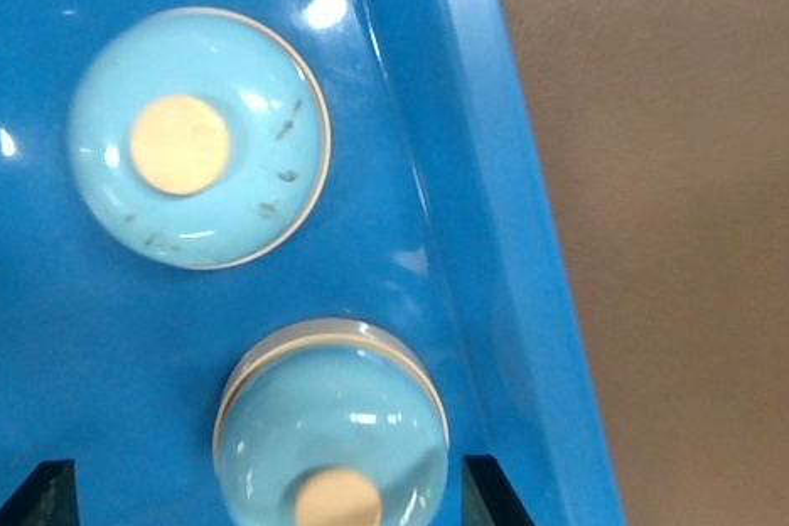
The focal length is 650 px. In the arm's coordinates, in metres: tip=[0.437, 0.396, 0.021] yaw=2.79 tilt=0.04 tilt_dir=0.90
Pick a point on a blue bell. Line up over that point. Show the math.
Blue bell: pixel (334, 442)
Spot straight below the gripper: (269, 469)
Error right in the image ≈ 0.017 m
Error up in the image ≈ 0.013 m
Image right, in the arm's axes = (cos(yaw), sin(yaw)) = (cos(2.79), sin(2.79)) = (-0.939, 0.344)
Image up, in the arm's axes = (-sin(yaw), cos(yaw)) = (-0.344, -0.939)
Move = error right × image right + error up × image up = 0.017 × (-0.939, 0.344) + 0.013 × (-0.344, -0.939) = (-0.020, -0.006) m
New position = tip + move = (0.437, 0.396) + (-0.020, -0.006) = (0.417, 0.390) m
Length of the move = √((-0.020)² + (-0.006)²) = 0.021 m
Lined up before the move (within 0.02 m)? 0.021 ≥ 0.02, so no
